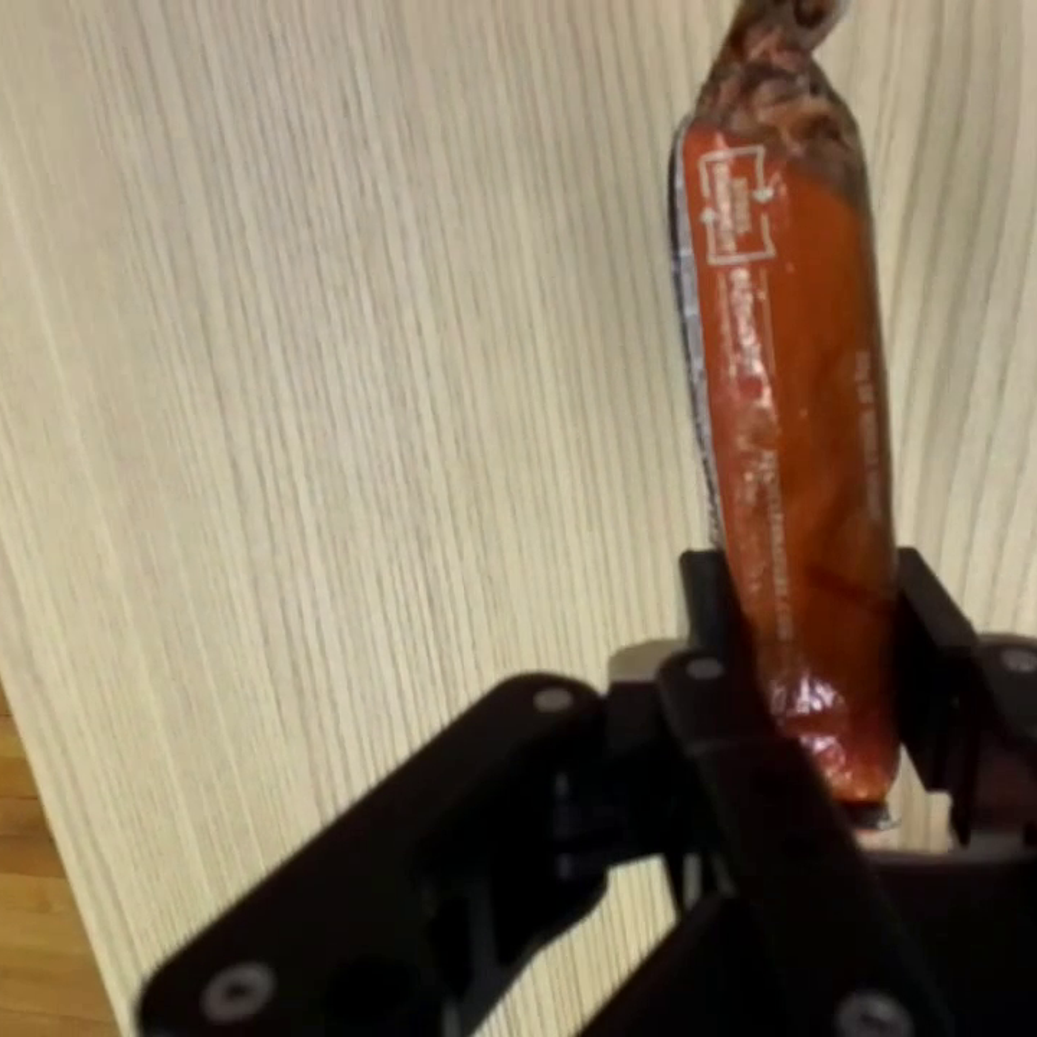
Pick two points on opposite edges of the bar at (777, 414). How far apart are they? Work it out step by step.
Real size ≈ 2.6 cm
Edges: (696, 421), (886, 406)
Size in the image = √((886 − 696)² + (421 − 406)²) = 191 px
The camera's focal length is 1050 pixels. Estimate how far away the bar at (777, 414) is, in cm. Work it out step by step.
Depth = focal length × real size / size in the image = 1050 × 2.6 / 191 = 14.3 cm
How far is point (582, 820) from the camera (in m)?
0.118
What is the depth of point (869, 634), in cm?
14.4
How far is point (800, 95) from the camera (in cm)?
13.6
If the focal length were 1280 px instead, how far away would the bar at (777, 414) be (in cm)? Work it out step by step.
Depth = focal length × real size / size in the image = 1280 × 2.6 / 191 = 17.4 cm
